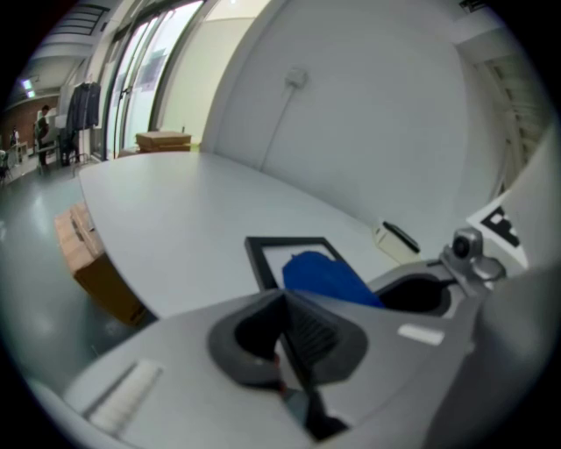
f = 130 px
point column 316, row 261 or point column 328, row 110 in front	point column 316, row 261
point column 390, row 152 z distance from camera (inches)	19
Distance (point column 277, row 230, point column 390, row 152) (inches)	27
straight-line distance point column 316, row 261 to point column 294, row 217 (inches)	8
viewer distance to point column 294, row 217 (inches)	12
